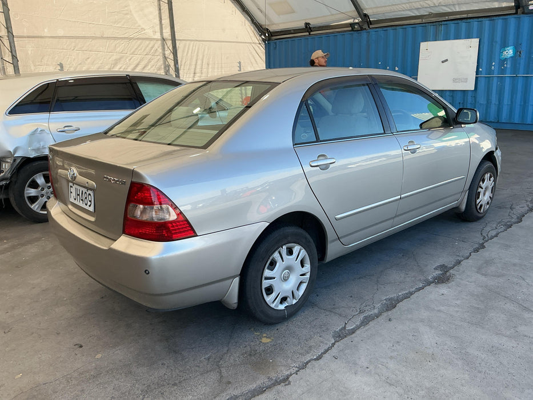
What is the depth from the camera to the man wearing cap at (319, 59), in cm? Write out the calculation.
Opposite edges: (311, 56), (328, 56)
True size across the line of sight: about 24.7 cm
Size in pixels = 328 - 311 = 17 px
Focal length: about 430 px
Distance = focal length * true size / size in pixels = 430 * 24.7 / 17 = 624.8 cm
